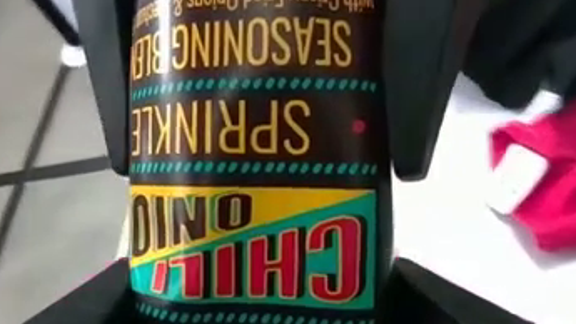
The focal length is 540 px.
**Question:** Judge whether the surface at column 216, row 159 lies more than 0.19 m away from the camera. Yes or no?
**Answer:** No.

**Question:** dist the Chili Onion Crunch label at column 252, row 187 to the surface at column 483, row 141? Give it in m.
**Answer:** Around 0.451 m, point to point.

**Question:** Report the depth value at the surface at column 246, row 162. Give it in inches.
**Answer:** It's 3.0 in away.

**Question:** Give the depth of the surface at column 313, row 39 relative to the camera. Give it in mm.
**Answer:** Close to 77 mm.

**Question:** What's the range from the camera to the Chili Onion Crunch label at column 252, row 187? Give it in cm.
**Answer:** Looks like 7.5 cm.

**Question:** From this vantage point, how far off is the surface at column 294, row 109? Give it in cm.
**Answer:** The camera is 7.6 cm from the surface at column 294, row 109.

